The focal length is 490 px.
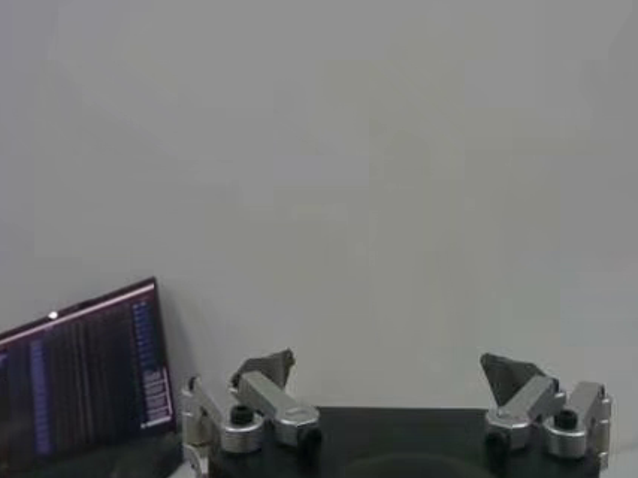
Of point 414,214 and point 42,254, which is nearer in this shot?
point 414,214

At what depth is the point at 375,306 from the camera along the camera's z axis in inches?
28.81

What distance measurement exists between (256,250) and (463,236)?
12.70 inches

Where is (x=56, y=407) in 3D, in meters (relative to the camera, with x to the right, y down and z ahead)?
(-0.435, 0.280, 0.863)

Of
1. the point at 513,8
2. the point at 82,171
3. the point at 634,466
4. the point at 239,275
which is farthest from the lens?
the point at 82,171

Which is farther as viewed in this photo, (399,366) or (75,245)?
(75,245)

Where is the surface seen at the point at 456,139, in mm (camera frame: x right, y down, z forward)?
(197, -142, 686)

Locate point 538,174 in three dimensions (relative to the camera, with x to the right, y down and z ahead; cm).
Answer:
(30.5, -9.0, 65.2)

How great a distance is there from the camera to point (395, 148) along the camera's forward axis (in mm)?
715

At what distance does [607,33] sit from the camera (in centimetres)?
61.8

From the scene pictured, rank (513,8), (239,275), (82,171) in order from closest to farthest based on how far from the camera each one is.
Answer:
(513,8) → (239,275) → (82,171)

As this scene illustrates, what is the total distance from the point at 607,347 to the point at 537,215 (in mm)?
203

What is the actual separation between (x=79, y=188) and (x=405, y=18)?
0.612 meters

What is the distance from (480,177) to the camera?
677 millimetres

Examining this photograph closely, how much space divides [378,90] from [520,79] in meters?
0.201

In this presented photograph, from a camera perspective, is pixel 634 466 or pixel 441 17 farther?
pixel 441 17

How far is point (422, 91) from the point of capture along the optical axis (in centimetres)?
69.9

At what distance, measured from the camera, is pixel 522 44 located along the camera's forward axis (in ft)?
2.142

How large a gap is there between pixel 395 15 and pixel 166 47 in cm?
37.4

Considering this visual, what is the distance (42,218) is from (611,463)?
0.977 metres

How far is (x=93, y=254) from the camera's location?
0.887m

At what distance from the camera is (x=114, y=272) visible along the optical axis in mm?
876

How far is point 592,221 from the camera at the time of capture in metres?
0.631
